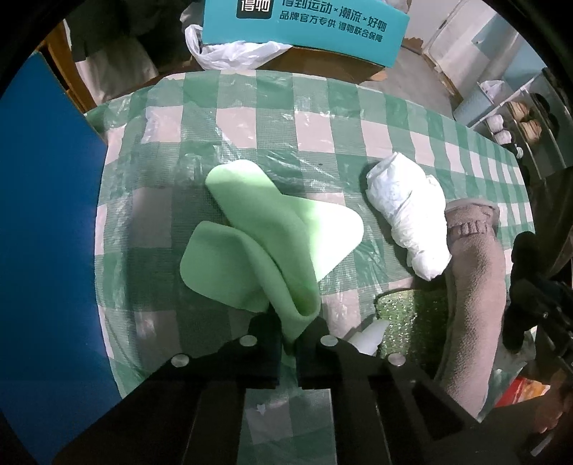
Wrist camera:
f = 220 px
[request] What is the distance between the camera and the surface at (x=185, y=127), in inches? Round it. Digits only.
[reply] 5
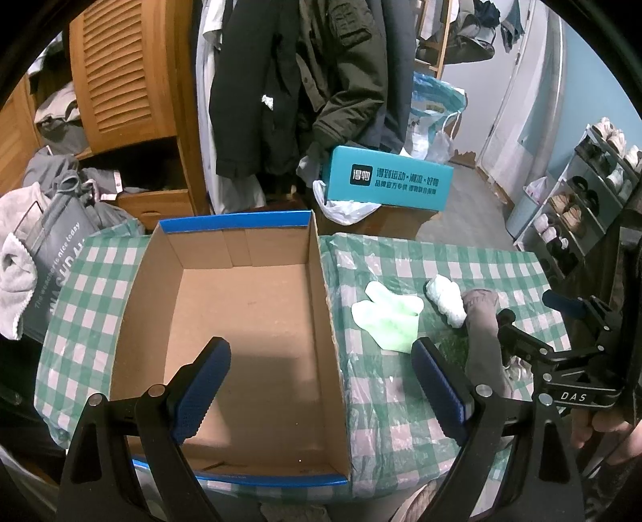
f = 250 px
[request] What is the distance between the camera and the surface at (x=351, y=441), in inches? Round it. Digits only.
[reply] 10
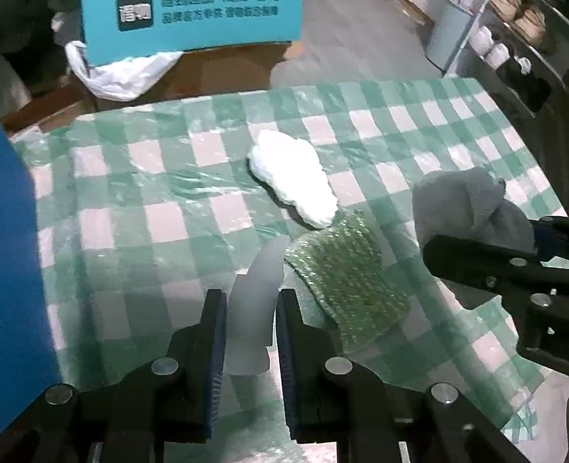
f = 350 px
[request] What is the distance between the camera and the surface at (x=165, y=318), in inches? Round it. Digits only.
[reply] 9
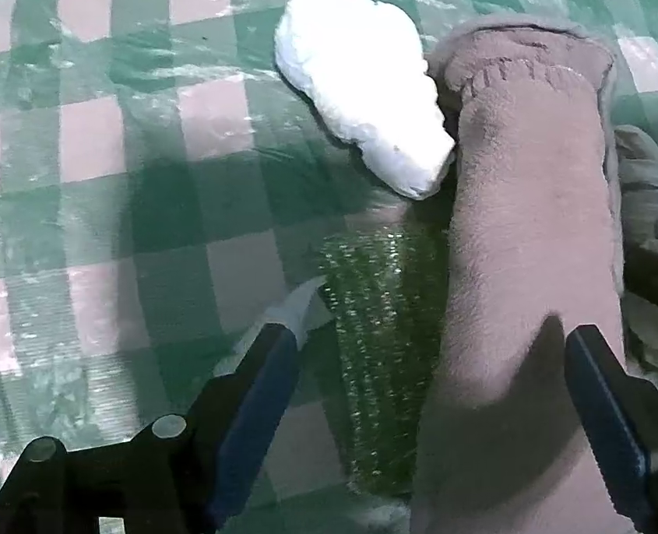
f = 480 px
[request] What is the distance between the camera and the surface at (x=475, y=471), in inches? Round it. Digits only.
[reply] 5
